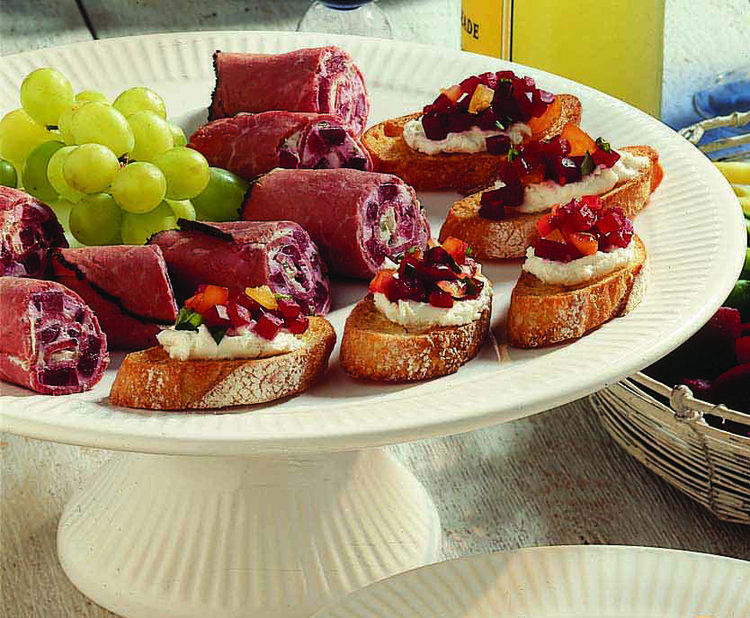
Q: From where this photo was taken, how far away is the white cheese topping located at (226, 345)?
A: The z-distance from the camera to the white cheese topping located at (226, 345) is 58.3 cm.
Q: The sliced beef roll located at (344, 215) to the white cheese topping located at (226, 345), how far?
A: The white cheese topping located at (226, 345) lies at a distance from the sliced beef roll located at (344, 215) of about 8.3 cm.
Q: Would you say the toasted baguette slice located at (221, 377) is behind the spot at (116, 57), depth-wise, from the camera's view?
A: no
